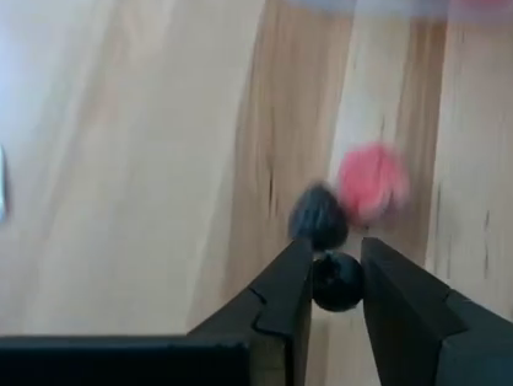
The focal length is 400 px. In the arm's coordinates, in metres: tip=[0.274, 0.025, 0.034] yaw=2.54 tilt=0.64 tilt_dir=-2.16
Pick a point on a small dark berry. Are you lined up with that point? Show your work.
Small dark berry: pixel (338, 283)
Where the gripper would land if it went straight down: (344, 259)
Offset right in the picture ~ -0.003 m
Offset up in the picture ~ -0.007 m
Picture right, in the arm's axes = (cos(yaw), sin(yaw)) = (cos(2.54), sin(2.54)) = (-0.824, 0.566)
Picture up, in the arm's axes = (-sin(yaw), cos(yaw)) = (-0.566, -0.824)
Move = offset right * picture right + offset up * picture up = -0.003 * (-0.824, 0.566) + (-0.007) * (-0.566, -0.824) = (0.006, 0.004) m
Goal = tip + move = (0.274, 0.025) + (0.006, 0.004) = (0.280, 0.029) m
Length of the move = sqrt(0.006**2 + 0.004**2) = 0.007 m
Lined up (within 0.02 m)? 0.007 < 0.02, so yes
